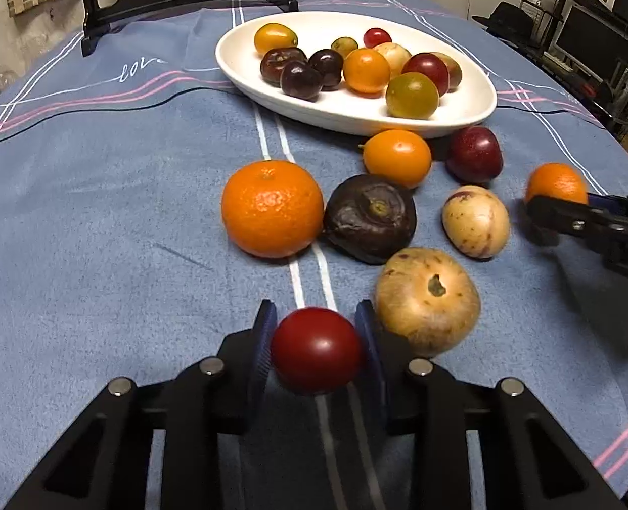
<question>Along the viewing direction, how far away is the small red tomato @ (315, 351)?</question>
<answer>9.9 centimetres.</answer>
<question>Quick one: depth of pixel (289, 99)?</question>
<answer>16.6 centimetres.</answer>
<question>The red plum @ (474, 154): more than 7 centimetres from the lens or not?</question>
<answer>Yes.</answer>
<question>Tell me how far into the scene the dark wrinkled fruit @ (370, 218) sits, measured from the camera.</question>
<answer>13.8 centimetres.</answer>
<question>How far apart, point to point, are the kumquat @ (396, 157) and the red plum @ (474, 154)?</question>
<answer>5.7 centimetres.</answer>
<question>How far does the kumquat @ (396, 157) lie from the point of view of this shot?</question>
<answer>15.9 centimetres.</answer>
